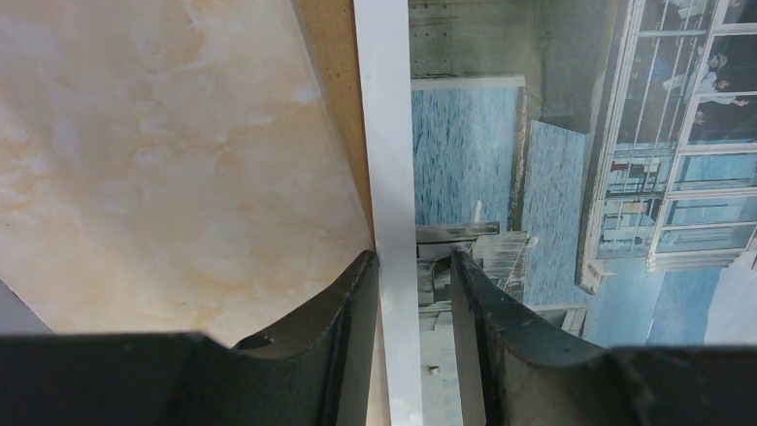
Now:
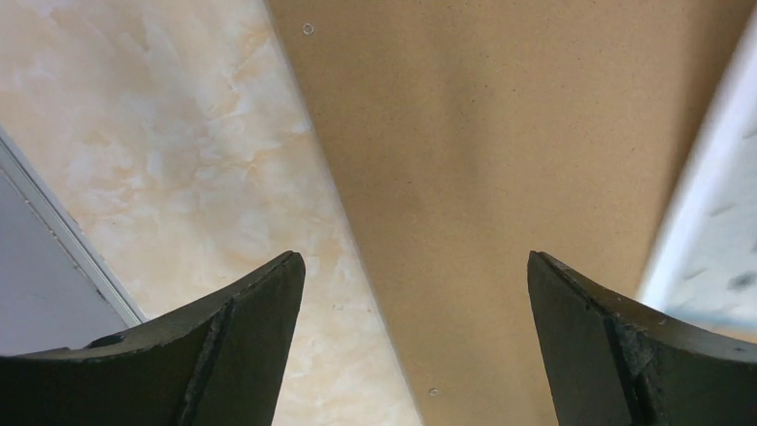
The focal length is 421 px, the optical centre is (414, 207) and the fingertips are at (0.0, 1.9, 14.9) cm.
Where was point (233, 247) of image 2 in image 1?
[199, 266]
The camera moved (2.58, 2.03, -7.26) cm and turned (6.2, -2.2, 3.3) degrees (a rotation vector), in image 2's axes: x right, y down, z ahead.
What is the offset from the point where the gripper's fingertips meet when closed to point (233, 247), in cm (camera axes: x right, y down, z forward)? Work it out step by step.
Match in image 1: (199, 266)
Lens distortion: small
Corrected for the turn = (199, 266) rotated by (-6.2, 2.2, -3.3) degrees = (219, 324)
Disparity in y = 324 - 247 = 77 px
Pixels from centre = 324 - 207 = 117 px
Depth = (focal length * move down - pixels from centre * move ahead) / disparity = (421 * 2.03 - 117 * (-7.26)) / 77 = (854.63 - (-849.42)) / 77 = 1704.05 / 77 = 22.1 cm
Right of the camera = (x - centre x) * depth / focal length = (233 - 414) * 22.1 / 421 = -9.5 cm
Down from the camera = (y - centre y) * depth / focal length = (247 - 207) * 22.1 / 421 = 2.1 cm
From the fingertips = (right, down, depth) - fingertips = (-9.5, 2.1, 22.1) - (0.0, 1.9, 14.9) = (-9.5, 0.2, 7.2) cm
Is that point where the fingertips would close? no
